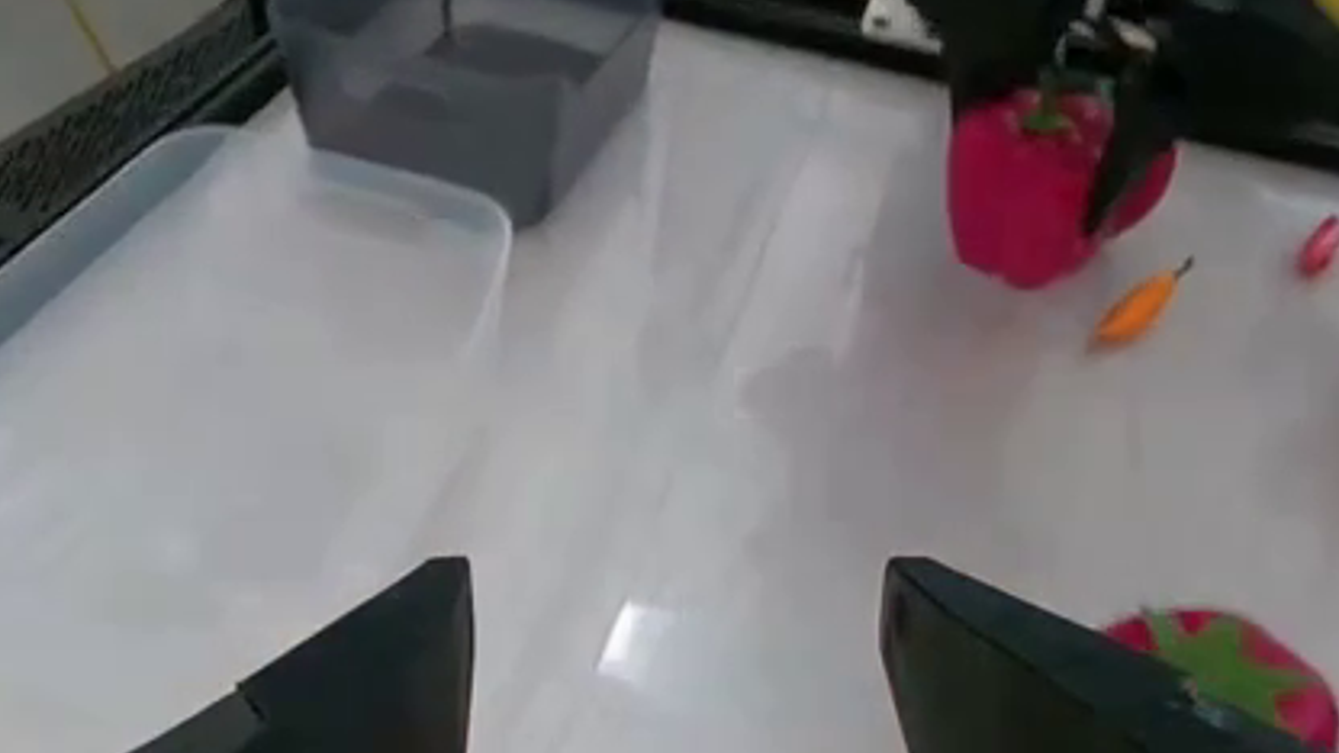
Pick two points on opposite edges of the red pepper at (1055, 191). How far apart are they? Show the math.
Actual size ≈ 7.2 cm
Opposite edges: (991, 105), (1097, 247)
Apparent size = sqrt((1097 - 991)^2 + (247 - 105)^2) = 177 px
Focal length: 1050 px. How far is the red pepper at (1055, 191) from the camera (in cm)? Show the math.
Depth = focal length * actual size / apparent size = 1050 * 7.2 / 177 = 42.7 cm
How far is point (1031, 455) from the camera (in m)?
0.402
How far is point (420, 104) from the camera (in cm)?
45.8
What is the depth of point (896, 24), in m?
0.597
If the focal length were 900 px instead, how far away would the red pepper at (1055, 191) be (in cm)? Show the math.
Depth = focal length * actual size / apparent size = 900 * 7.2 / 177 = 36.6 cm
